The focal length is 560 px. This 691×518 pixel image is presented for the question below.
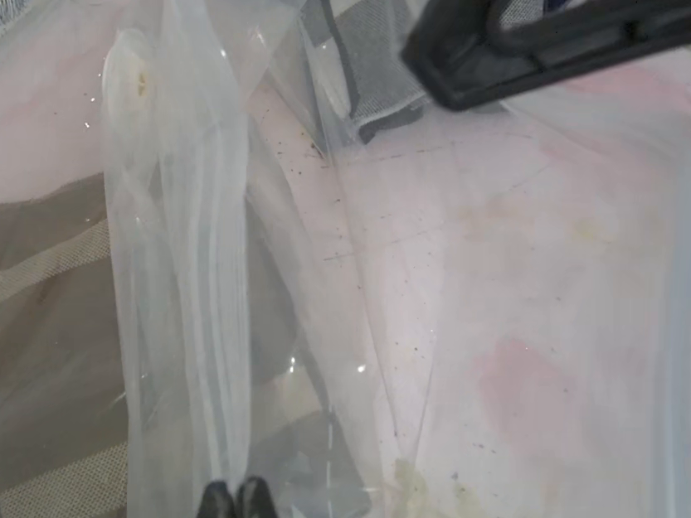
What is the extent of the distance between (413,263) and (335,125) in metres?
0.12

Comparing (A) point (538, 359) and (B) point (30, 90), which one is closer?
(A) point (538, 359)

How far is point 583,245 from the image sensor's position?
40.4cm

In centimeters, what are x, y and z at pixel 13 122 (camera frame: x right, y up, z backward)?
(-30.7, 11.7, -45.9)

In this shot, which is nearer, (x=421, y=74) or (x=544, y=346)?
(x=421, y=74)

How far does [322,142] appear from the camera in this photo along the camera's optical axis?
0.44 metres

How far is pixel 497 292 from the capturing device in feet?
1.29

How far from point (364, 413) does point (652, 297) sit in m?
0.19

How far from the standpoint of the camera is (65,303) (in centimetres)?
39.0

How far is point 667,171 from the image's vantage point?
42.4cm

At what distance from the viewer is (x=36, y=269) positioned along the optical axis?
0.40 m

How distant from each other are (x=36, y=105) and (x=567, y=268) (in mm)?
452

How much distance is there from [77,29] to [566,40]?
538 millimetres

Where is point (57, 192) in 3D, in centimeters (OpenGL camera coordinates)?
(-24.2, 5.1, -42.9)

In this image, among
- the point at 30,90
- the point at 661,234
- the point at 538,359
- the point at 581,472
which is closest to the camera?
the point at 581,472

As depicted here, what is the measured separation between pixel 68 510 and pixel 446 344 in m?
0.26

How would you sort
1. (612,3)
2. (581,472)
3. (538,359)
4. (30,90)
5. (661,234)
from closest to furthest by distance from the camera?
(612,3)
(581,472)
(538,359)
(661,234)
(30,90)

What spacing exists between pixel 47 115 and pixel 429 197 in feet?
1.12

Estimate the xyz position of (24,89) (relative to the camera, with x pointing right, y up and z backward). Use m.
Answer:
(-0.307, 0.151, -0.474)

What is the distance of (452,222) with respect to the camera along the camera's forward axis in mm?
412

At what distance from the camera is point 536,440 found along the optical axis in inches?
14.14

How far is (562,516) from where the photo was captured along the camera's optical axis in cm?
34.5

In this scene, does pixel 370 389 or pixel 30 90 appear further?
pixel 30 90
